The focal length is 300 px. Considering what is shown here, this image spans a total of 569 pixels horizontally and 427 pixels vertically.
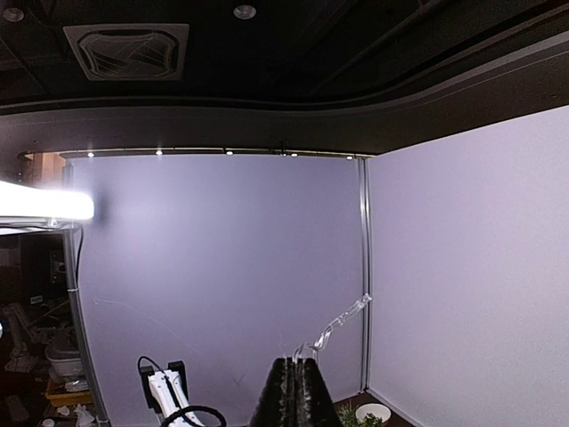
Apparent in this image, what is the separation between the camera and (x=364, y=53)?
2451 mm

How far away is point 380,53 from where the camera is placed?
8.099 feet

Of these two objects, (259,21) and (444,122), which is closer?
(259,21)

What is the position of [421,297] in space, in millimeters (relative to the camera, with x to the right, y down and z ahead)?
(417, 269, 860)

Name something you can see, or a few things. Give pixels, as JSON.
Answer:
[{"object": "string", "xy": [342, 316]}]

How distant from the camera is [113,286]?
786 mm

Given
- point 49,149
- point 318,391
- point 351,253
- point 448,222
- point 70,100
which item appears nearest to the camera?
point 318,391

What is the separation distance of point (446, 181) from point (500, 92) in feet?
6.97

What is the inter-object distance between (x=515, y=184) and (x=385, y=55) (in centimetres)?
243.1

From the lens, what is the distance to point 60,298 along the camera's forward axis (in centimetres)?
80.0

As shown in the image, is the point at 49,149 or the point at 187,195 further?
the point at 49,149

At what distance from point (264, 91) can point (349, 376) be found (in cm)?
291.2

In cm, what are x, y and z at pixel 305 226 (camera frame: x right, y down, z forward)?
(5.6, 5.0, 102.7)

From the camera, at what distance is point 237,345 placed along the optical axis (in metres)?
0.93

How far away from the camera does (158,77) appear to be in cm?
234.9

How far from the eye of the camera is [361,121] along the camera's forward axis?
3574mm

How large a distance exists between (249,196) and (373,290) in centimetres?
58.4

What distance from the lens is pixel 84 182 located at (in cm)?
76.0
